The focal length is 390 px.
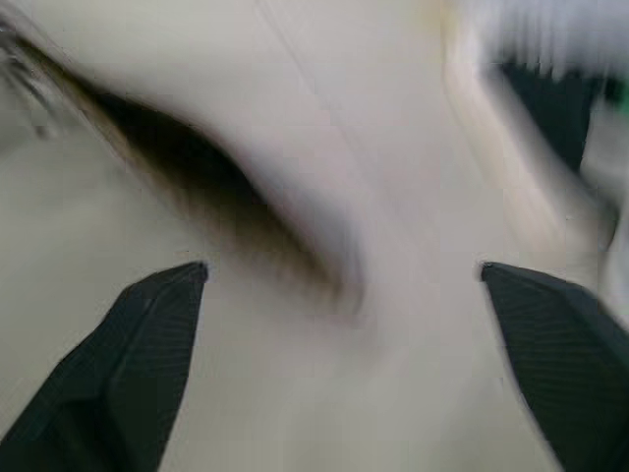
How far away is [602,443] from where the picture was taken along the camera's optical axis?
0.062 meters

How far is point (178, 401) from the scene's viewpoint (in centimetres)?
8.2

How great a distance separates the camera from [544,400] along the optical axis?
7.5cm

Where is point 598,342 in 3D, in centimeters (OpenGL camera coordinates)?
(4.8, -1.8, -6.3)

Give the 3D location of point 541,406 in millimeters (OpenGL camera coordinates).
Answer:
(46, -34, -77)

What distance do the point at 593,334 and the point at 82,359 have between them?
8.4 centimetres

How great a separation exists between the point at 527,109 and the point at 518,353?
0.313m

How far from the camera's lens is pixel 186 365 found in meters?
0.087

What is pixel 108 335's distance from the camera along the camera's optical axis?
64 millimetres

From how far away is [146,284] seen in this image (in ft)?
0.255

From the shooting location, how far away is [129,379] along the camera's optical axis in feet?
0.201

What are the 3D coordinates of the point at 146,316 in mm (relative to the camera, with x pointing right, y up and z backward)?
(-29, -14, -68)

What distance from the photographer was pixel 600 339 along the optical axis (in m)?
0.063

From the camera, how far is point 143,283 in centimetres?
7.9
